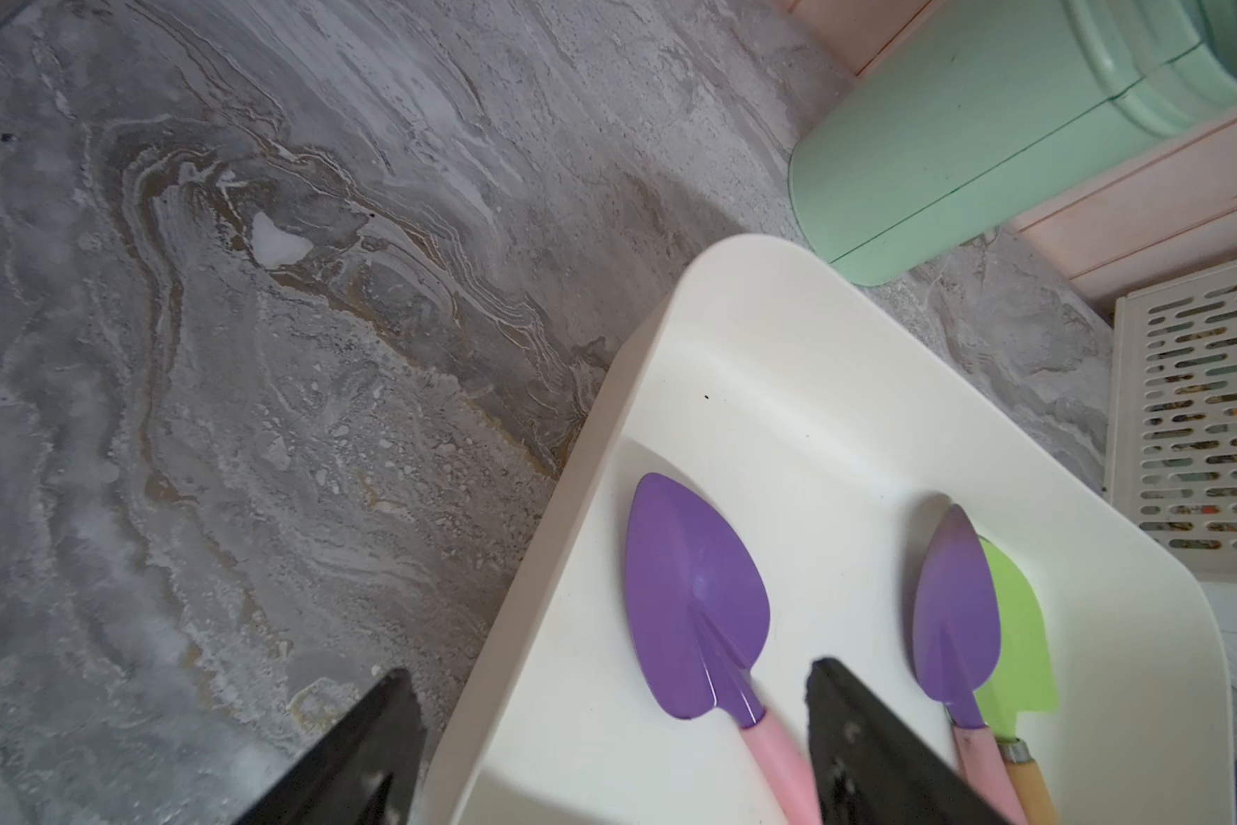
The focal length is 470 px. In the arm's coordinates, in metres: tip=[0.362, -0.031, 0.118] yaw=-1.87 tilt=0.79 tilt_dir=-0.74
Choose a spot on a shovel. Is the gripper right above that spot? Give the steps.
Shovel: at (698, 607)
Where the gripper would land: (513, 607)
Offset right in the image: about 0.076 m
Offset up in the image: about -0.002 m
Image right, in the arm's axes = (cos(yaw), sin(yaw)) = (cos(-1.87), sin(-1.87)) = (-0.295, -0.956)
Image up, in the arm's axes = (-sin(yaw), cos(yaw)) = (0.956, -0.295)
Move = offset right * image right + offset up * image up = 0.076 * (-0.295, -0.956) + (-0.002) * (0.956, -0.295) = (-0.024, -0.072) m
Goal = tip + move = (0.362, -0.031) + (-0.024, -0.072) = (0.338, -0.103) m
Length of the move = sqrt((-0.024)^2 + (-0.072)^2) = 0.076 m
Lined up (within 0.02 m)? 0.076 >= 0.02, so no
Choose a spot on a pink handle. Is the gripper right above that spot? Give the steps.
Pink handle: at (787, 770)
Where the gripper would land: (513, 607)
Offset right in the image: about 0.117 m
Offset up in the image: about -0.066 m
Image right, in the arm's axes = (cos(yaw), sin(yaw)) = (cos(-1.87), sin(-1.87)) = (-0.295, -0.956)
Image up, in the arm's axes = (-sin(yaw), cos(yaw)) = (0.956, -0.295)
Move = offset right * image right + offset up * image up = 0.117 * (-0.295, -0.956) + (-0.066) * (0.956, -0.295) = (-0.098, -0.092) m
Goal = tip + move = (0.362, -0.031) + (-0.098, -0.092) = (0.264, -0.123) m
Length of the move = sqrt((-0.098)^2 + (-0.092)^2) = 0.134 m
Lined up (within 0.02 m)? 0.134 >= 0.02, so no
